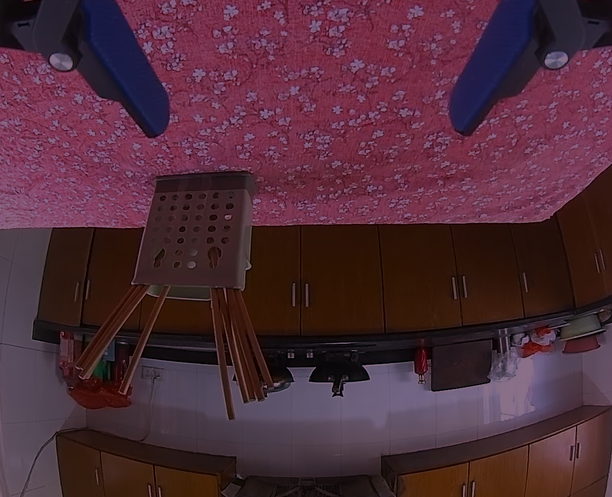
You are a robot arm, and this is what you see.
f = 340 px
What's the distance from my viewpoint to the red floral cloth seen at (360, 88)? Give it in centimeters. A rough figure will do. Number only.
27
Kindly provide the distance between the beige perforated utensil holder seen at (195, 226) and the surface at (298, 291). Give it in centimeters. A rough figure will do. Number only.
122
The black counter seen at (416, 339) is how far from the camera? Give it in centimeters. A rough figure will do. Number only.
156
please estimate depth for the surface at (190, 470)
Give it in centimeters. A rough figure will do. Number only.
149
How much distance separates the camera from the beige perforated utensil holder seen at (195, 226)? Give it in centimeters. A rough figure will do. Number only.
38
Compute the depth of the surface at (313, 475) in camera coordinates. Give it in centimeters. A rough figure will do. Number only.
178
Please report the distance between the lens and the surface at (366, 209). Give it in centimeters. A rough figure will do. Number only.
49
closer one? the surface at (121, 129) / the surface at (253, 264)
surface at (121, 129)
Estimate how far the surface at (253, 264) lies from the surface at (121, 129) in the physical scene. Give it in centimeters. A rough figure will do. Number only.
133
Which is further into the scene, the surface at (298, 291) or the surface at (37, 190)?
surface at (298, 291)
